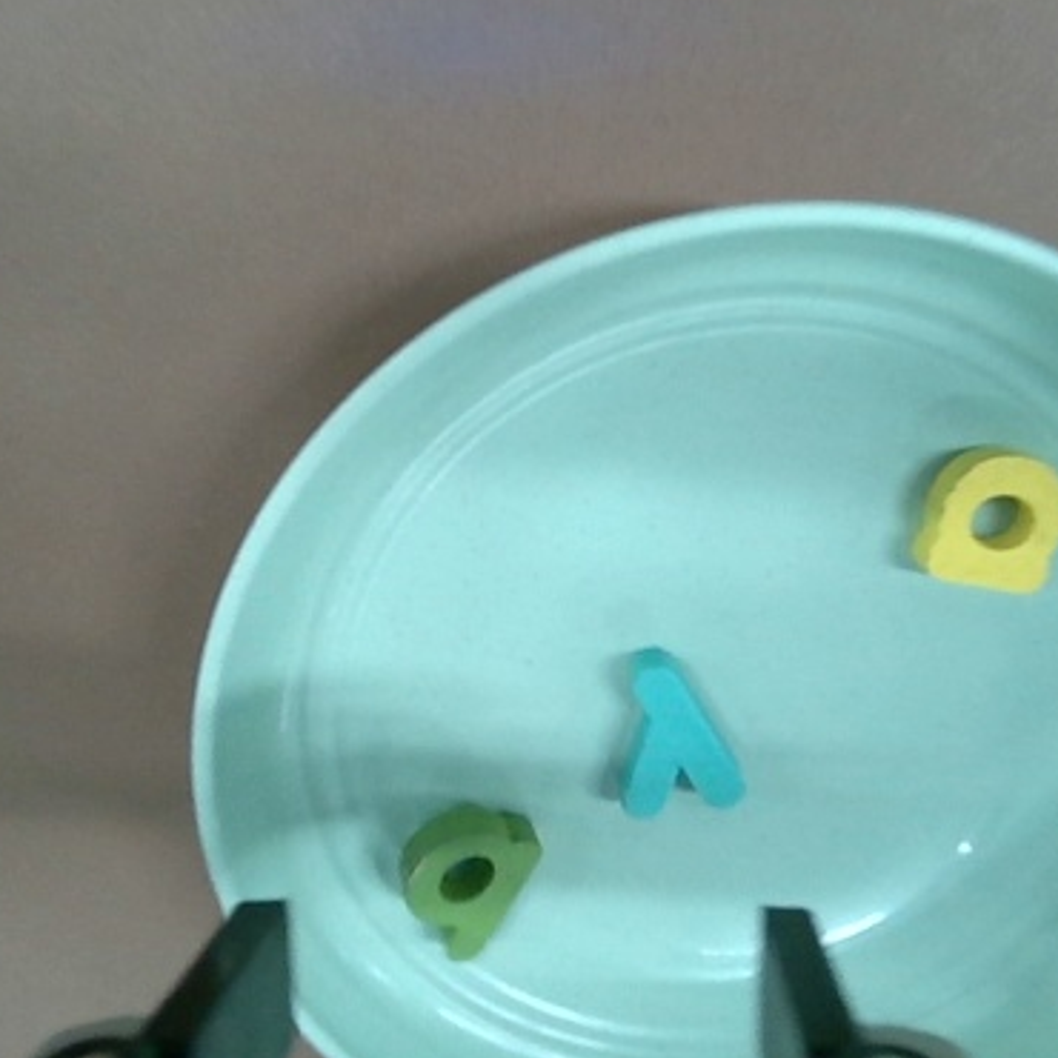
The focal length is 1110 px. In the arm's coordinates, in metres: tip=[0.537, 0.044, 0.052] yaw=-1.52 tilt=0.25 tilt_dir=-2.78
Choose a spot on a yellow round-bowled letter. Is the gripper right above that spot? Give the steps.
Yellow round-bowled letter: pixel (993, 521)
Spot straight below the gripper: (523, 768)
Error right in the picture: about 0.088 m
Error up in the picture: about 0.048 m
Picture right, in the arm's axes = (cos(yaw), sin(yaw)) = (cos(-1.52), sin(-1.52)) = (0.051, -0.999)
Picture up, in the arm's axes = (-sin(yaw), cos(yaw)) = (0.999, 0.051)
Move = error right * picture right + error up * picture up = 0.088 * (0.051, -0.999) + 0.048 * (0.999, 0.051) = (0.052, -0.085) m
Goal = tip + move = (0.537, 0.044) + (0.052, -0.085) = (0.589, -0.041) m
Length of the move = sqrt(0.052^2 + (-0.085)^2) = 0.100 m
Lined up (within 0.02 m)? 0.100 >= 0.02, so no
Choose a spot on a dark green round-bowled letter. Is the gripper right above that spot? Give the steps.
Dark green round-bowled letter: pixel (470, 879)
Spot straight below the gripper: (523, 768)
Error right in the picture: about -0.011 m
Error up in the picture: about -0.023 m
Picture right, in the arm's axes = (cos(yaw), sin(yaw)) = (cos(-1.52), sin(-1.52)) = (0.051, -0.999)
Picture up, in the arm's axes = (-sin(yaw), cos(yaw)) = (0.999, 0.051)
Move = error right * picture right + error up * picture up = -0.011 * (0.051, -0.999) + (-0.023) * (0.999, 0.051) = (-0.024, 0.010) m
Goal = tip + move = (0.537, 0.044) + (-0.024, 0.010) = (0.513, 0.054) m
Length of the move = sqrt((-0.024)^2 + 0.010^2) = 0.026 m
Lined up (within 0.02 m)? 0.026 >= 0.02, so no
